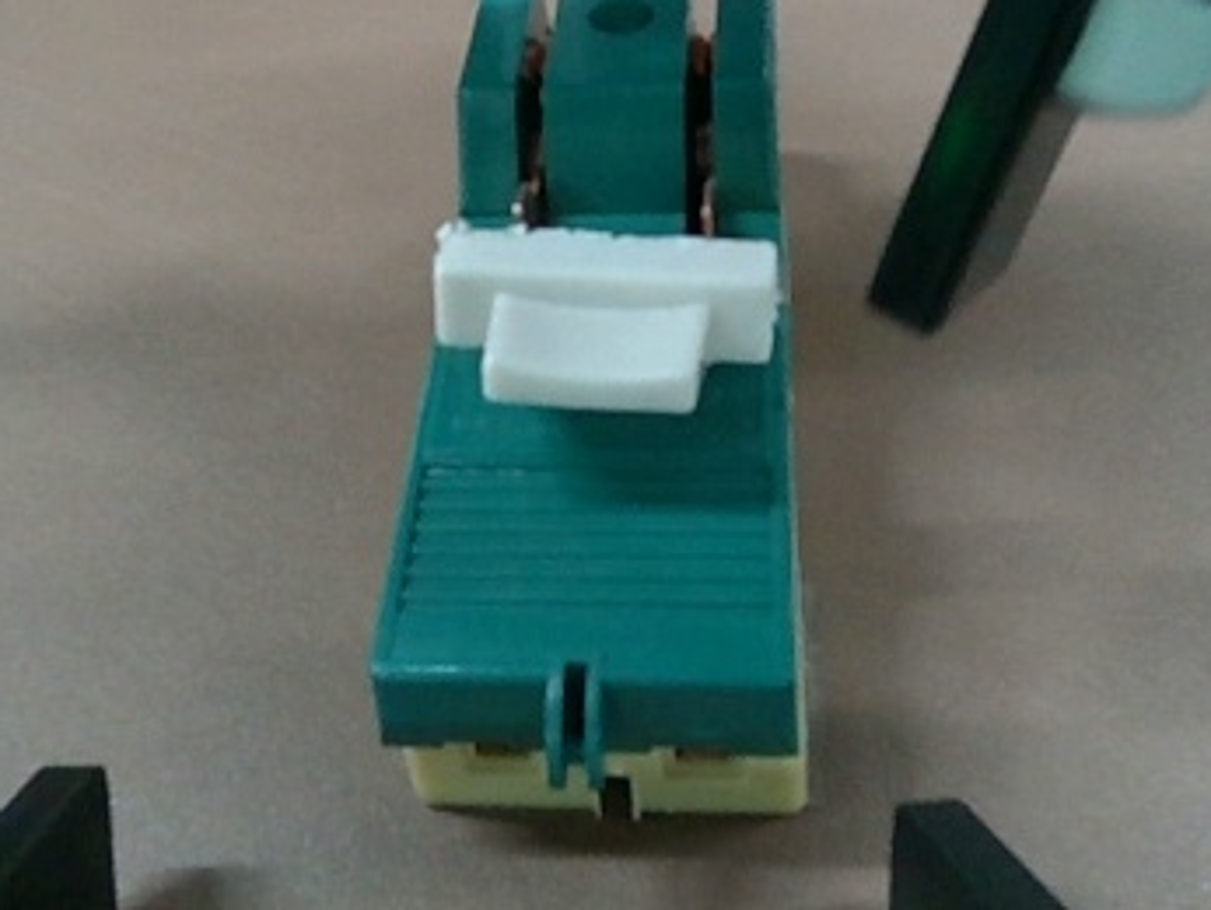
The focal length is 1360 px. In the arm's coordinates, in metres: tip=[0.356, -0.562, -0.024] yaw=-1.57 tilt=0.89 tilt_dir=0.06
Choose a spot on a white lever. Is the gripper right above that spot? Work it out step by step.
White lever: pixel (607, 316)
Spot straight below the gripper: (510, 849)
Offset right in the image ≈ 0.017 m
Offset up in the image ≈ 0.030 m
Image right, in the arm's axes = (cos(yaw), sin(yaw)) = (cos(-1.57), sin(-1.57)) = (0.001, -1.000)
Image up, in the arm's axes = (-sin(yaw), cos(yaw)) = (1.000, 0.001)
Move = offset right · image right + offset up · image up = 0.017 · (0.001, -1.000) + 0.030 · (1.000, 0.001) = (0.030, -0.017) m
New position = tip + move = (0.356, -0.562) + (0.030, -0.017) = (0.386, -0.579) m
Distance to move = √(0.030² + (-0.017)²) = 0.034 m
Lined up (within 0.02 m)? 0.034 ≥ 0.02, so no
